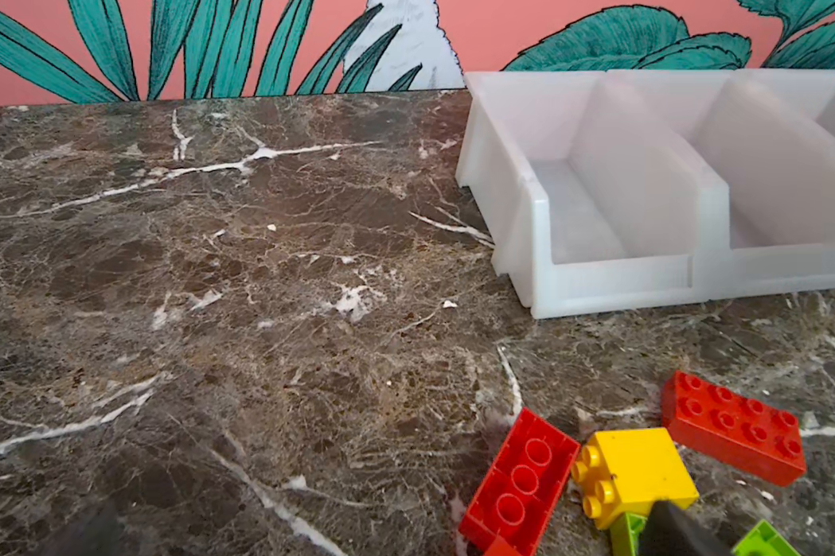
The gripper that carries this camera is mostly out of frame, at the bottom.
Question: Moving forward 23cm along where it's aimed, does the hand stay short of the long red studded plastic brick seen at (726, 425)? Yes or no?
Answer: no

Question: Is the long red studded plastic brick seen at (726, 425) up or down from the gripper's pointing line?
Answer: down

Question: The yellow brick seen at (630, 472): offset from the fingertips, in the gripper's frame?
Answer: right by 12.0cm; down by 12.1cm; forward by 11.3cm

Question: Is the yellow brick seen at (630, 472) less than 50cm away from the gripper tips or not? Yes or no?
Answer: yes

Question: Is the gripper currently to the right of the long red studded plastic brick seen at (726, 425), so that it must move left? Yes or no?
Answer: no

